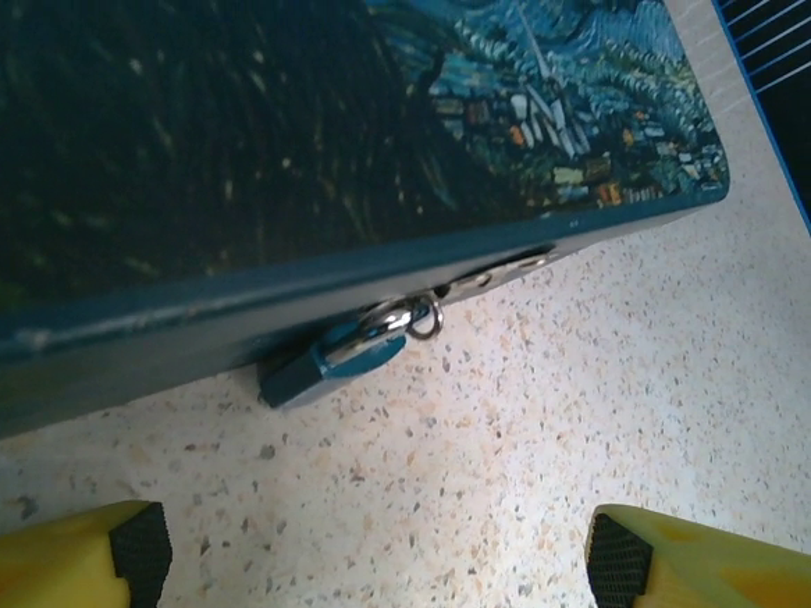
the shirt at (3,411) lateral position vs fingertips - Shirt not visible.
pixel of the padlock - (333,365)
